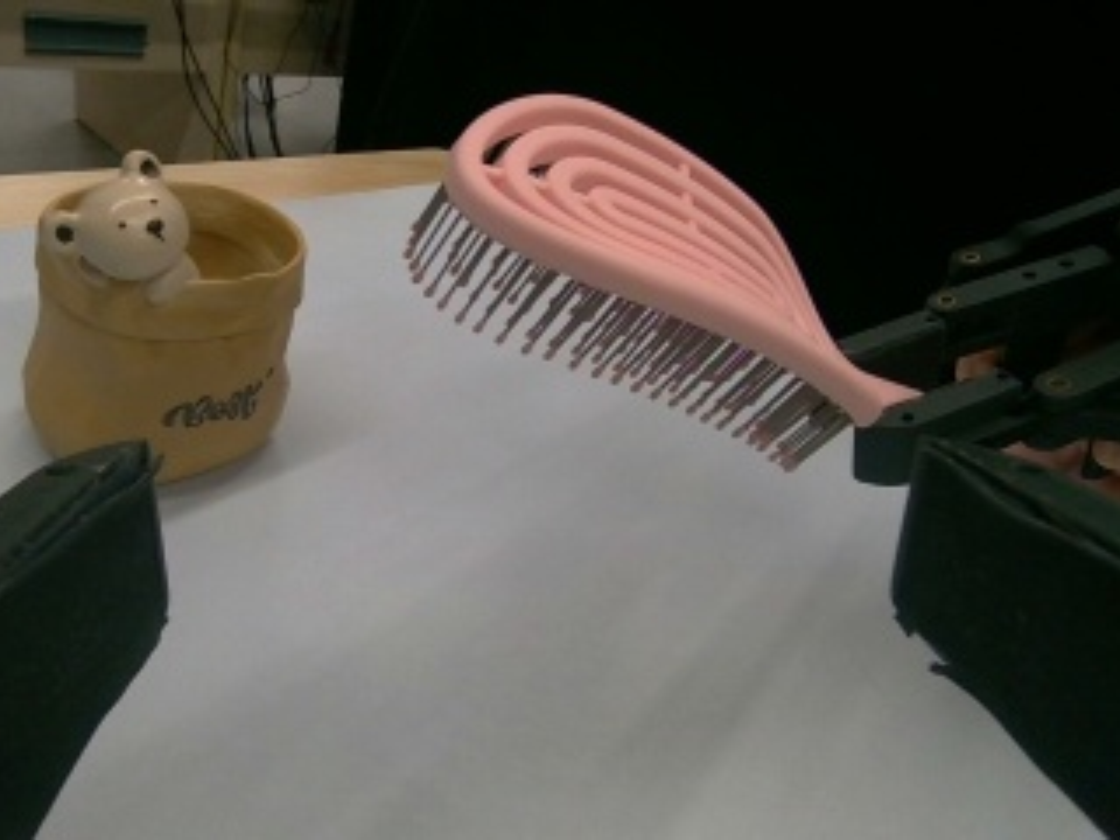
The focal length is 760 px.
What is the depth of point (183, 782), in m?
0.183
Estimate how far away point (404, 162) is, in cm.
61.2
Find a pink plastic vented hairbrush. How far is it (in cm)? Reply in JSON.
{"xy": [589, 246], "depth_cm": 13.8}
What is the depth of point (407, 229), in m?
0.470
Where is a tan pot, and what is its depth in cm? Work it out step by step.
Position in the image: (166, 376)
Opposite edges: (39, 315), (285, 346)
Apparent size = √((285 − 39)² + (346 − 315)²) = 248 px
Real size ≈ 7.3 cm
Depth = focal length × real size ÷ apparent size = 760 × 7.3 ÷ 248 = 22.4 cm
